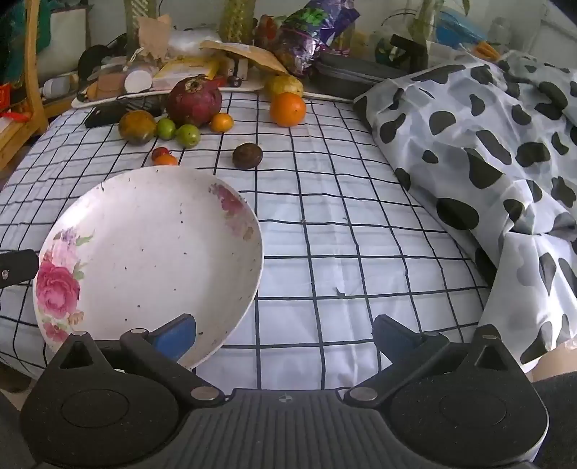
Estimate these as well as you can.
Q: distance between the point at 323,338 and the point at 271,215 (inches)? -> Best guess: 5.0 inches.
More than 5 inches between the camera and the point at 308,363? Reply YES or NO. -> YES.
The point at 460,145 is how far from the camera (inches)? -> Maybe 11.9 inches.
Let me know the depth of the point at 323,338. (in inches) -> 7.8 inches, roughly.
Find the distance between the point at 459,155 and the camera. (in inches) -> 11.1 inches, roughly.
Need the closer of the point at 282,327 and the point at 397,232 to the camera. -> the point at 282,327
